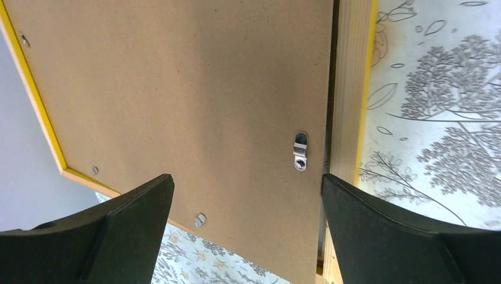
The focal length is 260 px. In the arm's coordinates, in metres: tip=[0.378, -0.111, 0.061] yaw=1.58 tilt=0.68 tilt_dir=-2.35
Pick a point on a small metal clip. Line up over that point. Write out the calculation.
Small metal clip: pixel (299, 151)
Going straight down, the gripper lands at: (272, 155)
Error right in the picture ≈ 0.019 m
Error up in the picture ≈ 0.009 m
Picture right, in the arm's axes = (cos(yaw), sin(yaw)) = (cos(1.58), sin(1.58)) = (-0.009, 1.000)
Picture up, in the arm's axes = (-sin(yaw), cos(yaw)) = (-1.000, -0.009)
Move = error right × picture right + error up × picture up = 0.019 × (-0.009, 1.000) + 0.009 × (-1.000, -0.009) = (-0.009, 0.019) m
New position = tip + move = (0.378, -0.111) + (-0.009, 0.019) = (0.369, -0.092) m
Length of the move = √((-0.009)² + 0.019²) = 0.021 m
Lined up before the move (within 0.02 m)? 0.021 ≥ 0.02, so no
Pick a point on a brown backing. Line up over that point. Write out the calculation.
Brown backing: pixel (178, 89)
Going straight down, the gripper lands at: (272, 155)
Error right in the picture ≈ -0.088 m
Error up in the picture ≈ 0.036 m
Picture right, in the arm's axes = (cos(yaw), sin(yaw)) = (cos(1.58), sin(1.58)) = (-0.009, 1.000)
Picture up, in the arm's axes = (-sin(yaw), cos(yaw)) = (-1.000, -0.009)
Move = error right × picture right + error up × picture up = -0.088 × (-0.009, 1.000) + 0.036 × (-1.000, -0.009) = (-0.035, -0.088) m
New position = tip + move = (0.378, -0.111) + (-0.035, -0.088) = (0.343, -0.199) m
Length of the move = √((-0.035)² + (-0.088)²) = 0.095 m
Lined up before the move (within 0.02 m)? 0.095 ≥ 0.02, so no
